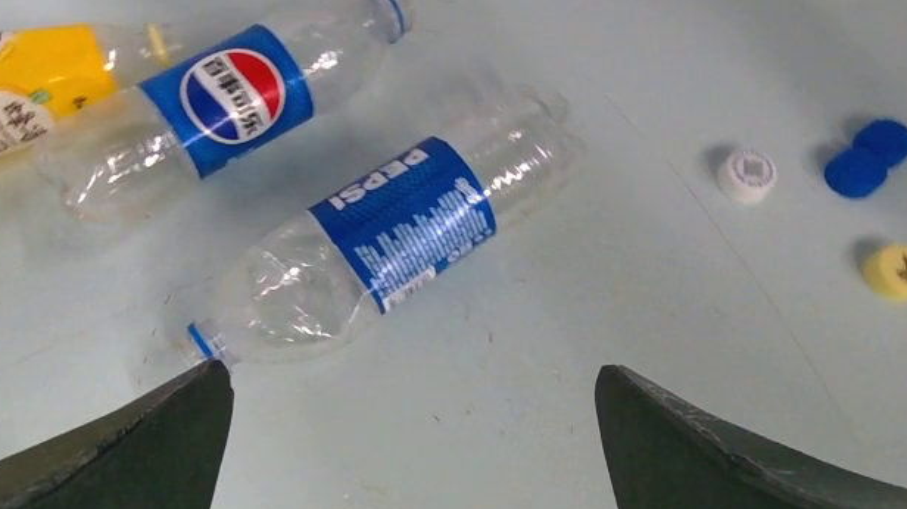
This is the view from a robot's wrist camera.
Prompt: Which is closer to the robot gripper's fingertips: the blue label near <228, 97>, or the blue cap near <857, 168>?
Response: the blue label

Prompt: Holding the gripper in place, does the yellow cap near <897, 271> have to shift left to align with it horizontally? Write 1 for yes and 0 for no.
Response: 1

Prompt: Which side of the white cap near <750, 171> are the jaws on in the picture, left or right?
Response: left

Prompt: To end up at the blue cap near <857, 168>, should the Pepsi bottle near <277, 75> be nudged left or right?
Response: right

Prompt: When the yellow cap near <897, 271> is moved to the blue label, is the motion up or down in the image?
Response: up

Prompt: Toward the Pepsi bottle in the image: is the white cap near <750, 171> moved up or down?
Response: up

